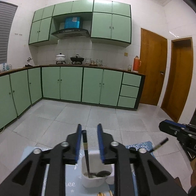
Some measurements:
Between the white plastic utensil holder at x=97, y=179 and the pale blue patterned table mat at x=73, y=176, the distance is 0.14 metres.
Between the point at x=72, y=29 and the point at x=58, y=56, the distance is 0.67 metres.
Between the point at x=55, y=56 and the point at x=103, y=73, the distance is 1.40 metres.
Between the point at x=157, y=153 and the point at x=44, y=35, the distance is 2.92 metres.
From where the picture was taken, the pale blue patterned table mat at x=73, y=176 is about 0.22 metres away.
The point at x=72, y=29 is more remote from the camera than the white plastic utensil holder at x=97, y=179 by 1.27 metres.
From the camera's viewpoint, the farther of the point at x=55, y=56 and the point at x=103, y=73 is the point at x=55, y=56.
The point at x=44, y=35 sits 1.46 metres from the camera.
